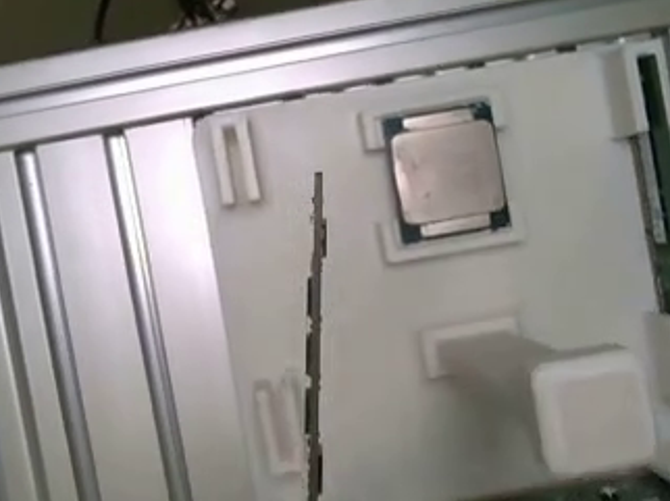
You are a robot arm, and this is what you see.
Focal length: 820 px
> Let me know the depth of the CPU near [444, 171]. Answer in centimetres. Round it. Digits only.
34
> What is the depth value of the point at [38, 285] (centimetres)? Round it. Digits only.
34
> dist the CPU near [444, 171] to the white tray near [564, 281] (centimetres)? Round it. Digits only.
7
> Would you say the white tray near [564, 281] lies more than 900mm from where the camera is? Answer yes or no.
No.
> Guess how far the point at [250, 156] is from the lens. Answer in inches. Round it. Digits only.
13
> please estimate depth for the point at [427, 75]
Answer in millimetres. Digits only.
356
